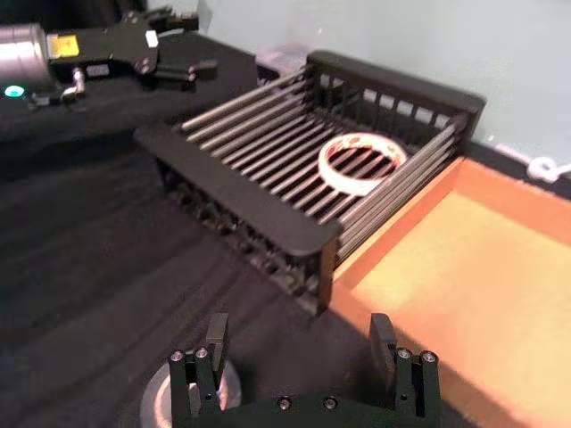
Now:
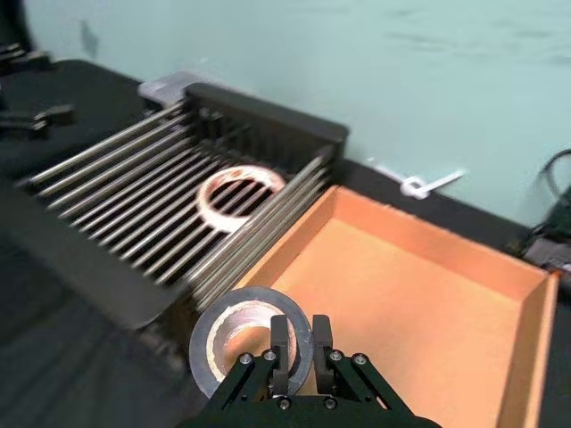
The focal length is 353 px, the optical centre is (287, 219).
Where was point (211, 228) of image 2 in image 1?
[332, 189]
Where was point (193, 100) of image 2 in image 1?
[315, 66]
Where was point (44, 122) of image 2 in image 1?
[193, 75]
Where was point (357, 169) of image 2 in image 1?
[474, 148]
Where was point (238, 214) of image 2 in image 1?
[359, 177]
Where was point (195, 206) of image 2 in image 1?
[315, 167]
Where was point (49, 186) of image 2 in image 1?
[194, 134]
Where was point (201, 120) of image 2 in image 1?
[320, 88]
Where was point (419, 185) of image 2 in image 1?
[548, 168]
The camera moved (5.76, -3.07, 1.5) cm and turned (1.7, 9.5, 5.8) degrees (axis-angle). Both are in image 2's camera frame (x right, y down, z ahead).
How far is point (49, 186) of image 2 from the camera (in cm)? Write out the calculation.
In image 1: (194, 134)
Lens distortion: small
With the camera's turn undone = (194, 134) rotated by (-1.7, -9.5, -5.8) degrees = (121, 153)
Parallax in x = 121 - 49 = 72 px
Pixels from centre = 121 - 287 = -166 px
Depth = (focal length * move right - pixels from centre * move ahead) / parallax = (353 * 5.76 - (-166) * 1.5) / 72 = (2033.28 - (-249)) / 72 = 2282.28 / 72 = 31.7 cm
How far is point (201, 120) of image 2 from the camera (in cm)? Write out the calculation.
In image 1: (320, 88)
Lens distortion: small
With the camera's turn undone = (320, 88) rotated by (-1.7, -9.5, -5.8) degrees = (249, 100)
Parallax in x = 249 - 201 = 48 px
Pixels from centre = 249 - 287 = -38 px
Depth = (focal length * move right - pixels from centre * move ahead) / parallax = (353 * 5.76 - (-38) * 1.5) / 48 = (2033.28 - (-57)) / 48 = 2090.28 / 48 = 43.5 cm
